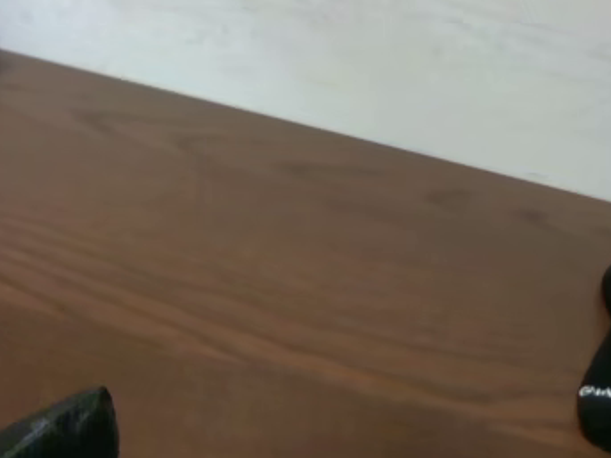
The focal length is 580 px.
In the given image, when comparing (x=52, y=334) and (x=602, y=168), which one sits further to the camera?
(x=602, y=168)

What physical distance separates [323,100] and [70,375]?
1.278 ft

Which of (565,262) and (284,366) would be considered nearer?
(284,366)

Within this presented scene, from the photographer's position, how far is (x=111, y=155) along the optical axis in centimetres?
51.9

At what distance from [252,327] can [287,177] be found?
201 millimetres

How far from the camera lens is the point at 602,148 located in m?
0.550

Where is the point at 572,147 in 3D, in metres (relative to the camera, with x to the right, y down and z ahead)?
(0.275, -0.085, 0.559)

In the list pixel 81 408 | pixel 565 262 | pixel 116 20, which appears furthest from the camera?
pixel 116 20

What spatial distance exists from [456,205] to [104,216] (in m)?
0.294

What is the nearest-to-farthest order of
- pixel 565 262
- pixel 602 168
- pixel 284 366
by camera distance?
pixel 284 366 → pixel 565 262 → pixel 602 168

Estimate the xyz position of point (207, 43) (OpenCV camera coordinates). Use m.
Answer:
(-0.098, -0.192, 0.620)

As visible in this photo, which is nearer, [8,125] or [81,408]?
[81,408]

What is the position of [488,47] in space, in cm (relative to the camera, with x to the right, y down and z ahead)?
(17.7, -17.6, 53.7)

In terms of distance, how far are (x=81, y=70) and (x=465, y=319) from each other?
513mm

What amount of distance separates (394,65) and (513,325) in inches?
11.98

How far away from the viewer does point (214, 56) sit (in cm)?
62.6

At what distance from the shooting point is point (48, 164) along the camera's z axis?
0.494 meters

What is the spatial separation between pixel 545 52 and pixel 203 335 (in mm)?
408

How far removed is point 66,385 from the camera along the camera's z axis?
0.309m

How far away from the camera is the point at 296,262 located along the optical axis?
0.418m

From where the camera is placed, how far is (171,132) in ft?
1.879

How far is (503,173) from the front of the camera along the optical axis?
59.5 cm

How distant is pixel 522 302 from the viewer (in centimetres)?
40.7
